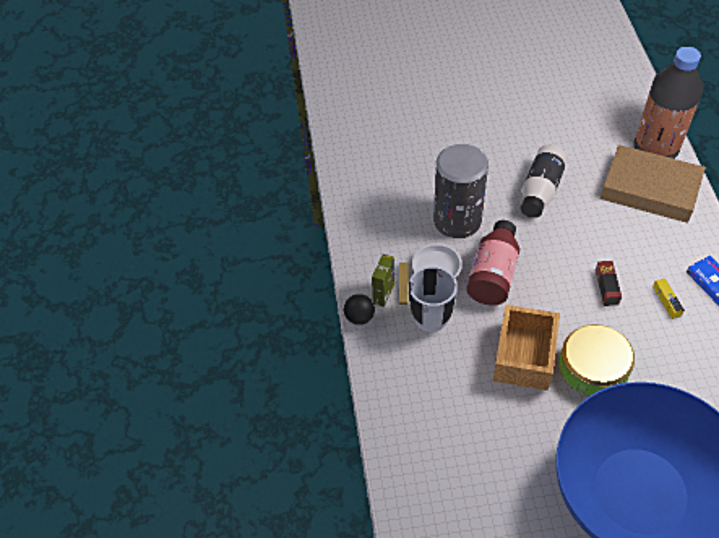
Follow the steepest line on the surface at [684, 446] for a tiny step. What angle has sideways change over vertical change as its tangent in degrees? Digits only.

54

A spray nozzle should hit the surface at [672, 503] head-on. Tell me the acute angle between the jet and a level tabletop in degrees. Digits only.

90

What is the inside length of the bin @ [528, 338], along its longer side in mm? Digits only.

72

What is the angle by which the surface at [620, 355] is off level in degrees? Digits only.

0

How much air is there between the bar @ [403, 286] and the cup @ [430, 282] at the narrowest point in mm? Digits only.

14

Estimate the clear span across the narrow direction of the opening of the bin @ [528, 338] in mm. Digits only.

53

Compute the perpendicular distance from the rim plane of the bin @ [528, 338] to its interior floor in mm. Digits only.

36

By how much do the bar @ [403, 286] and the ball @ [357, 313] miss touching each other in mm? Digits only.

36

